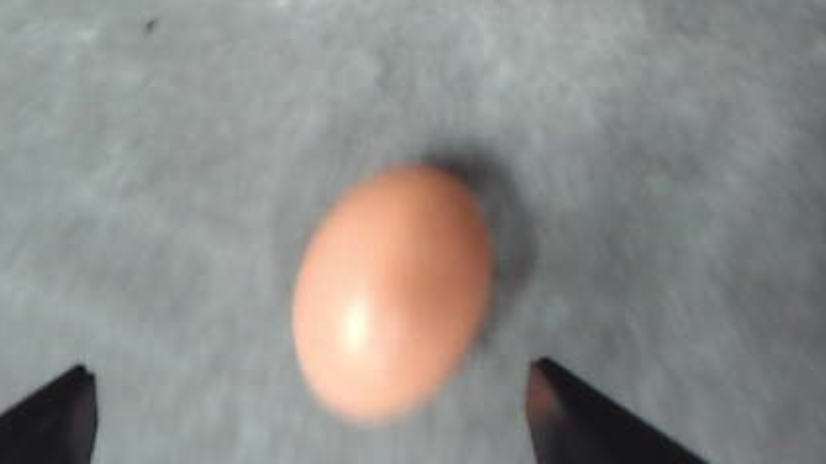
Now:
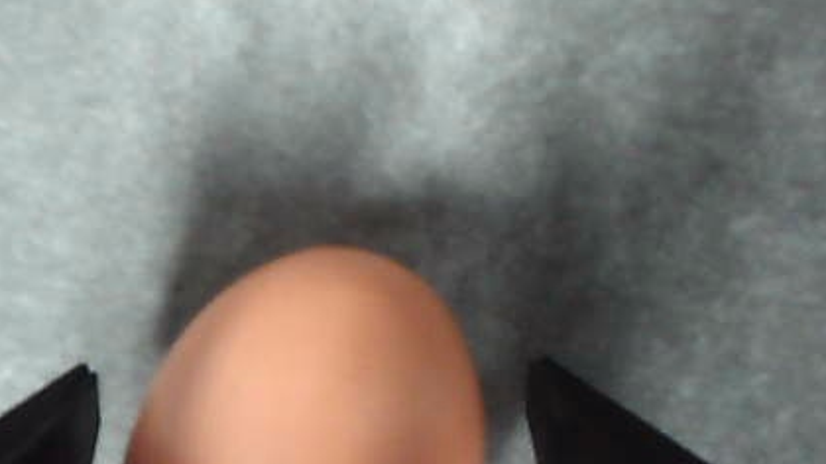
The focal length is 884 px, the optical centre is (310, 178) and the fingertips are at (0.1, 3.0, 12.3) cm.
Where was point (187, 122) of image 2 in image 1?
[345, 118]
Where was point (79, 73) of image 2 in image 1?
[286, 89]
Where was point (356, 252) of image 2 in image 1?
[427, 172]
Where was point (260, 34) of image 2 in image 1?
[389, 70]
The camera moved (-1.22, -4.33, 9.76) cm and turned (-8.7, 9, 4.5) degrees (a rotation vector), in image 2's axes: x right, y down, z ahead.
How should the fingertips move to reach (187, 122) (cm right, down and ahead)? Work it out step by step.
Same point in image 1: (345, 118)
Lens distortion: small
Corrected for the turn = (345, 118) rotated by (8.7, -9, -4.5) degrees = (194, -17)
Disparity in y = -17 − 122 = -139 px
Pixels from centre = -17 − 178 = -195 px
Depth = (focal length × move down − pixels from centre × move ahead) / disparity = (884 × (-4.33) − (-195) × 9.76) / (-139) = (-3827.72 − (-1903.2)) / (-139) = -1924.52 / (-139) = 13.8 cm
Right of the camera = (x − centre x) × depth / focal length = (187 − 310) × 13.8 / 884 = -1.9 cm
Down from the camera = (y − centre y) × depth / focal length = (122 − 178) × 13.8 / 884 = -0.9 cm
From the fingertips = (right, down, depth) − fingertips = (-1.9, -0.9, 13.8) − (0.1, 3.0, 12.3) = (-2.0, -3.9, 1.5) cm
Would the fingertips close on that exact spot? no
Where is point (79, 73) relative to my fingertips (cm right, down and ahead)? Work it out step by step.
Same point in image 1: (286, 89)
Lens distortion: small
Corrected for the turn = (286, 89) rotated by (8.7, -9, -4.5) degrees = (130, -45)
Disparity in y = -45 − 73 = -118 px
Pixels from centre = -45 − 178 = -223 px
Depth = (focal length × move down − pixels from centre × move ahead) / disparity = (884 × (-4.33) − (-223) × 9.76) / (-118) = (-3827.72 − (-2176.48)) / (-118) = -1651.24 / (-118) = 14.0 cm
Right of the camera = (x − centre x) × depth / focal length = (79 − 310) × 14.0 / 884 = -3.7 cm
Down from the camera = (y − centre y) × depth / focal length = (73 − 178) × 14.0 / 884 = -1.7 cm
From the fingertips = (right, down, depth) − fingertips = (-3.7, -1.7, 14.0) − (0.1, 3.0, 12.3) = (-3.8, -4.7, 1.7) cm
Would the fingertips close on that exact spot? no
